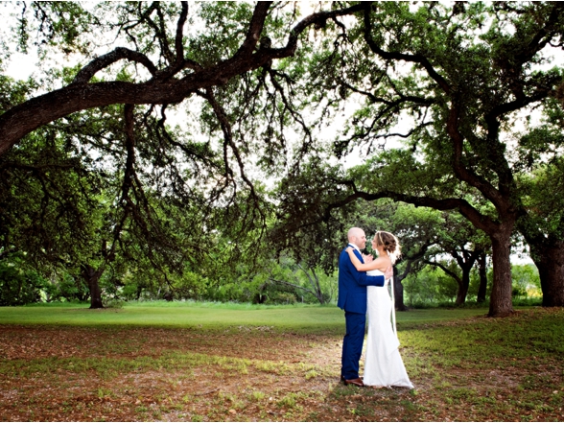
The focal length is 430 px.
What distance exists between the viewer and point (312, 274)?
39.5 m

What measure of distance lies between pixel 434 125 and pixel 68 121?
12.3 m

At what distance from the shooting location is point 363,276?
635cm

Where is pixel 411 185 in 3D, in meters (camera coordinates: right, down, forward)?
(4.98, -0.99, 16.42)

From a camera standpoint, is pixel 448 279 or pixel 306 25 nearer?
pixel 306 25

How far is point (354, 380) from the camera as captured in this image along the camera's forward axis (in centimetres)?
627

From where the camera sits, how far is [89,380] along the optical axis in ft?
21.1

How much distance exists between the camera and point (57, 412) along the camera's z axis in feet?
16.1

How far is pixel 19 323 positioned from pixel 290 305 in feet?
78.5

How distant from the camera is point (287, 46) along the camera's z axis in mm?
8621

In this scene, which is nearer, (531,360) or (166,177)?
(531,360)

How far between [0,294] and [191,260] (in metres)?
30.6

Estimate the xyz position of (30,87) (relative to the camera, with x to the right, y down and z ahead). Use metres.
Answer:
(-7.23, -3.55, 12.10)

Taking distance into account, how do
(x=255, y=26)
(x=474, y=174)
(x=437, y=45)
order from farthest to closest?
(x=474, y=174), (x=437, y=45), (x=255, y=26)

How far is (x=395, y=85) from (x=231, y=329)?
10.8m

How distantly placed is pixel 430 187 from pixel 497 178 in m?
2.42

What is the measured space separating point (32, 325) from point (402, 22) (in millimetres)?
15965

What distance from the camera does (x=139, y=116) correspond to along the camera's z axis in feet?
39.3

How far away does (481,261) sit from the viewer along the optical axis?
29.9m

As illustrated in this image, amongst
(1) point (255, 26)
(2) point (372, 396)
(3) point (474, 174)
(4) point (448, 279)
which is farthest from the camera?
(4) point (448, 279)

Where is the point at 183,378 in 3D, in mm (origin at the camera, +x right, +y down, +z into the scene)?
(-1539, 2612, 6633)

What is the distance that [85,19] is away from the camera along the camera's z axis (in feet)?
36.6

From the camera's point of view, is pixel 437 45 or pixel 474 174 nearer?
pixel 437 45
